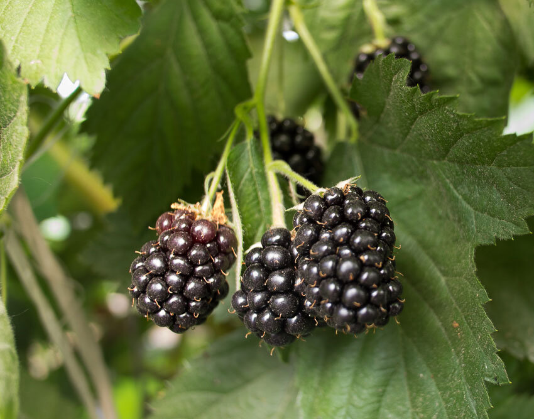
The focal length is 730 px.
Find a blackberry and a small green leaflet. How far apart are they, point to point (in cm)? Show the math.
Blackberry: pixel (347, 259), depth ≈ 12.9 cm
Small green leaflet: pixel (250, 190), depth ≈ 15.6 cm
Difference across the image ≈ 2.2 cm
Depth difference = 15.6 − 12.9 = 2.7 cm
Total distance = √(difference across the image² + depth difference²) = √(2.2² + 2.7²) = 3.5 cm
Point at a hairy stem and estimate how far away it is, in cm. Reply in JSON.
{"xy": [236, 230], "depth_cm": 15.0}
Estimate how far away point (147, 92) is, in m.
0.186
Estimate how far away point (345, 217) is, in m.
0.134
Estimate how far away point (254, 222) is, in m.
0.155
